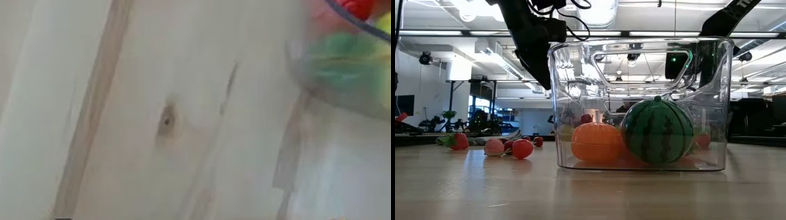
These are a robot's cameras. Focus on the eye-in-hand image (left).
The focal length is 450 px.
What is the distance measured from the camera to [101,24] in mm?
254

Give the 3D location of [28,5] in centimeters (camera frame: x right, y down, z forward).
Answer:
(-9.7, -6.0, 25.8)

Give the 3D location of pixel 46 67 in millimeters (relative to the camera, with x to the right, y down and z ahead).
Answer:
(-84, -24, 250)

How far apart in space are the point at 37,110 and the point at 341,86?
0.16 metres

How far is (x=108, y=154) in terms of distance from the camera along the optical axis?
0.780 ft

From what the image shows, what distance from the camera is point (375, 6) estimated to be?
23.8cm

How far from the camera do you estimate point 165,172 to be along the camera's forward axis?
235 millimetres

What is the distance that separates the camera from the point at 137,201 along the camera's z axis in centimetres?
23.2

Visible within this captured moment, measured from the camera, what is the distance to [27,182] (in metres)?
0.24

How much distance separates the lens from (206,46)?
0.25m

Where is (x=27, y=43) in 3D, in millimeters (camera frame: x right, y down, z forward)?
(-96, -38, 253)

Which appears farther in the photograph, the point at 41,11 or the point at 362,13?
the point at 41,11

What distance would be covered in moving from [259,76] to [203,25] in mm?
41

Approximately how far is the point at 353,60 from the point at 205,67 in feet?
0.24

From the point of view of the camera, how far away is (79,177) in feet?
0.77

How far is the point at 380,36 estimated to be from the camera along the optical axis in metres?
0.20

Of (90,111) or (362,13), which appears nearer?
(362,13)

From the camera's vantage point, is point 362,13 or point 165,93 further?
point 165,93

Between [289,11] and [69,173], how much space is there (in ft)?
0.48

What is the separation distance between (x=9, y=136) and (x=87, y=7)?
85mm

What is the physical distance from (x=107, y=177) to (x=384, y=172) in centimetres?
14.3
